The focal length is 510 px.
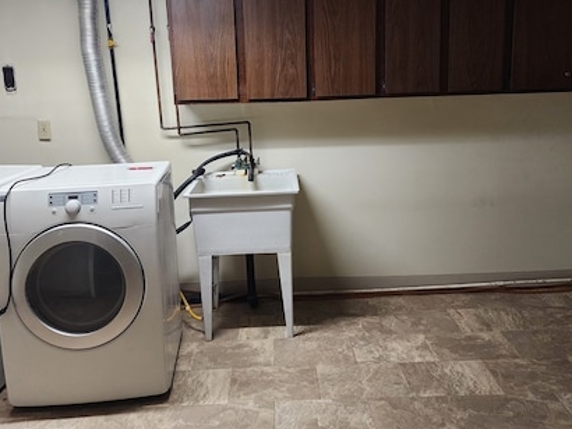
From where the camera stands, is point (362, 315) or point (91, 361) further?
point (362, 315)

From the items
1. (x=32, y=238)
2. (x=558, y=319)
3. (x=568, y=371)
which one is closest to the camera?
(x=32, y=238)

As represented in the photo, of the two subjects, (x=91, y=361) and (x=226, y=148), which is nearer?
(x=91, y=361)

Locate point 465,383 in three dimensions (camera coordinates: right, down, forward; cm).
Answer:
(81, 76, 237)

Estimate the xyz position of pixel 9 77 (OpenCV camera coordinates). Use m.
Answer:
(-1.62, -0.80, 2.85)

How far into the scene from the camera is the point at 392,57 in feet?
8.88

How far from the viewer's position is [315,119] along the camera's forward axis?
9.87ft

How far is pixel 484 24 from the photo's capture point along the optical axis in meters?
2.67

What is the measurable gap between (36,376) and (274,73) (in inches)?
72.7

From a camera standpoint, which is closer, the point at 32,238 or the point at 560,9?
the point at 32,238

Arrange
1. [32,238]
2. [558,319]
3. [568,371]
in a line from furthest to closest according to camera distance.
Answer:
[558,319] > [568,371] > [32,238]

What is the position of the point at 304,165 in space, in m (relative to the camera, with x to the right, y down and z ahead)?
(0.11, -0.31, 3.08)

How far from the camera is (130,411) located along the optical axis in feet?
7.42

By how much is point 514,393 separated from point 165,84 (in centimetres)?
238

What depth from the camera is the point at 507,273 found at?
131 inches

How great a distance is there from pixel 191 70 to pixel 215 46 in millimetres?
183

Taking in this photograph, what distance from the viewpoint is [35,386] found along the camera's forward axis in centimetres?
223

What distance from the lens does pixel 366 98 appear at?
9.28 ft

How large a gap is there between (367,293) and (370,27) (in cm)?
164

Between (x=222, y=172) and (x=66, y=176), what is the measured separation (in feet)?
3.25

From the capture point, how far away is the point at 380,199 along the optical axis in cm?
317

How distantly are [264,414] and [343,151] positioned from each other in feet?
5.15

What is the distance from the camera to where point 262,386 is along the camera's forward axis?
239 centimetres
